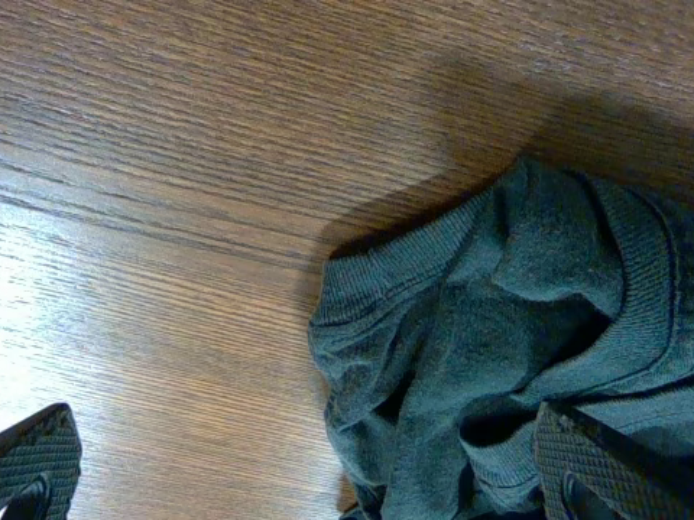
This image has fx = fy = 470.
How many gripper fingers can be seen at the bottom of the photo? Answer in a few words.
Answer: Two fingers
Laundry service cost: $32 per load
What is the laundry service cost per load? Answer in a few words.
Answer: $32 per load
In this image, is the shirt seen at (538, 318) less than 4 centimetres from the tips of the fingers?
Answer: no
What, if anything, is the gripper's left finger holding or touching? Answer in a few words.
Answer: Nothing that can be seen
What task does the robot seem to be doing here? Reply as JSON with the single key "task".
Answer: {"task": "handling a crumpled garment on a wooden surface, perhaps to pick it up or fold it"}
